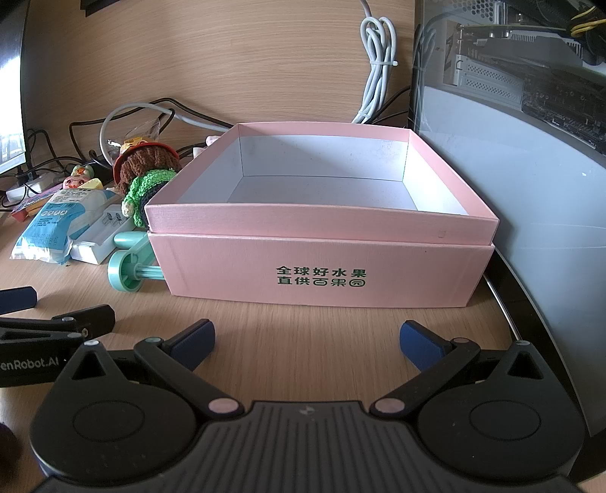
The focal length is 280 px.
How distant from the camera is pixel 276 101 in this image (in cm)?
34.6

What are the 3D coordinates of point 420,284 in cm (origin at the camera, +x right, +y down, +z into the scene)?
(6.3, 1.6, 15.2)

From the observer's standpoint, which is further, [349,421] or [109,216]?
[109,216]

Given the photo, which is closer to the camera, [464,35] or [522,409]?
[522,409]

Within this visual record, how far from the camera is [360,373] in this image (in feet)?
0.427

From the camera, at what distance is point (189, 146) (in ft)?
1.244

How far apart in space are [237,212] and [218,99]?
30.3 centimetres

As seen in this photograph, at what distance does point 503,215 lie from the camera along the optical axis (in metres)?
0.146

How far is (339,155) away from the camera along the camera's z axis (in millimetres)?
290

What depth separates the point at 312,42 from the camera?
0.964 feet

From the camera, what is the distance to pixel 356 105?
345 millimetres

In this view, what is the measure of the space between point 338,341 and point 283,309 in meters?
0.038

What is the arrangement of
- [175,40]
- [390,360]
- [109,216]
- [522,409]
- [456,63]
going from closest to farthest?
[522,409] < [390,360] < [456,63] < [109,216] < [175,40]

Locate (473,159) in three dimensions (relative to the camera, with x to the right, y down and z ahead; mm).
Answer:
(123, -72, 178)

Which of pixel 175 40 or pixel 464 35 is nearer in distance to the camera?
pixel 464 35

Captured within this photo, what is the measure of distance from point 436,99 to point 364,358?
240 millimetres

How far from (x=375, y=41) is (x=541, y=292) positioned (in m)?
0.315

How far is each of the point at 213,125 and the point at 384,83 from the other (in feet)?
0.773

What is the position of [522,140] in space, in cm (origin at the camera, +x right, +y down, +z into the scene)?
(12.3, -6.7, 11.9)

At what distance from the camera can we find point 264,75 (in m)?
0.323

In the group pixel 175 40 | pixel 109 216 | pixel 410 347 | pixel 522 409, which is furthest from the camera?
pixel 175 40

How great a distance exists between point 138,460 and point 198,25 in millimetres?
440

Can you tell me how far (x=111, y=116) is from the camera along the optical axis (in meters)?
0.308
